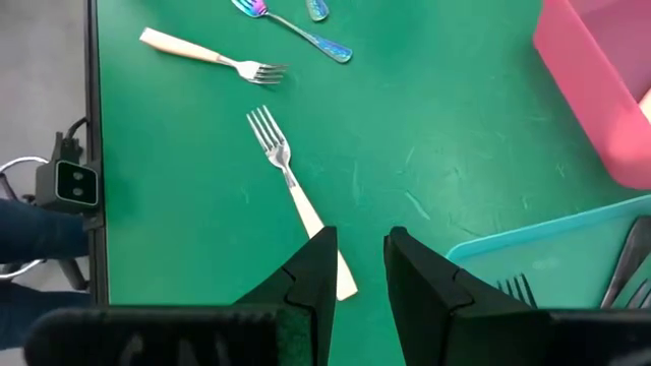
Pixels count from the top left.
Along the image's vertical axis, the tan-handled fork near (x=258, y=72) is displaced from the dark fork near (x=512, y=286) in this direction: up.
The vertical direction in the picture that takes the dark fork near (x=512, y=286) to the pink bin near (x=613, y=45) is up.
From the camera's view, the handle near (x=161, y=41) is located, with respect to the hand, on the left.
The horizontal direction the pink bin near (x=613, y=45) must move in the image to reach the handle is left.
